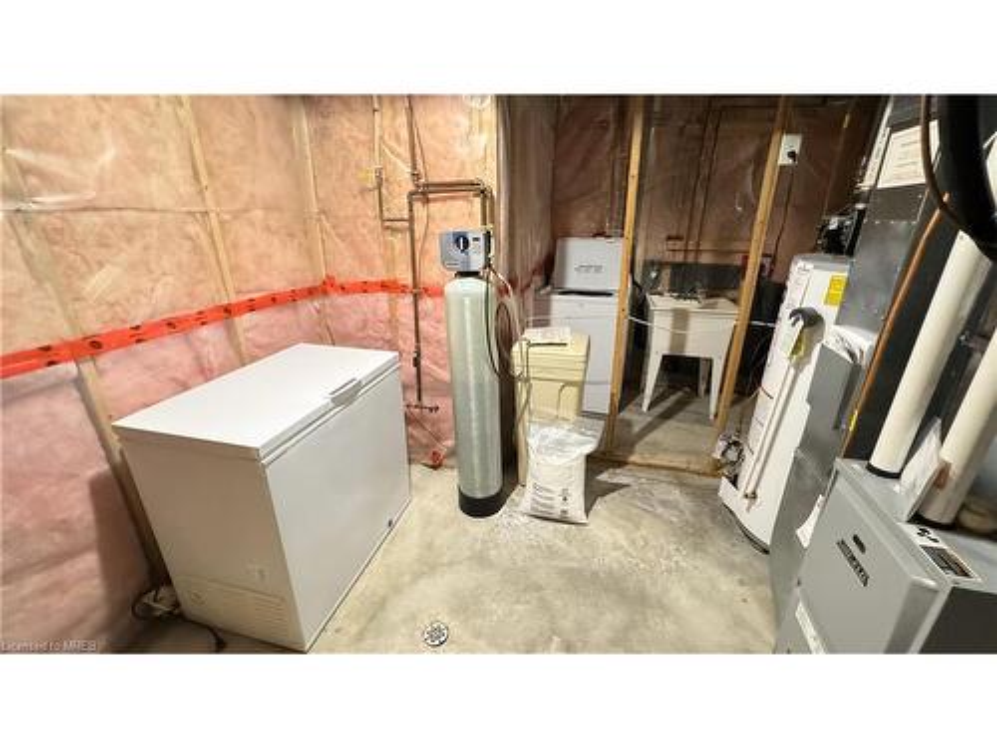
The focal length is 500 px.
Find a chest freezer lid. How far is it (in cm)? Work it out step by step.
Position in the image: (262, 399)
Opposite edges: (122, 439), (397, 360)
Apparent span = √((397 − 122)² + (439 − 360)²) = 286 px
True span ≈ 106.0 cm
Distance from the camera = focal length × true span ÷ apparent span = 500 × 106.0 ÷ 286 = 185.3 cm
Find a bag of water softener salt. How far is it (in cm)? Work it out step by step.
Position in the image: (559, 467)
Opposite edges: (551, 517), (567, 421)
Apparent span = √((567 − 551)² + (517 − 421)²) = 97 px
True span ≈ 47.5 cm
Distance from the camera = focal length × true span ÷ apparent span = 500 × 47.5 ÷ 97 = 244.8 cm
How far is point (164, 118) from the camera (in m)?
1.884
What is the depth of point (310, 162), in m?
2.557
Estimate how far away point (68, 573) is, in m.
1.681
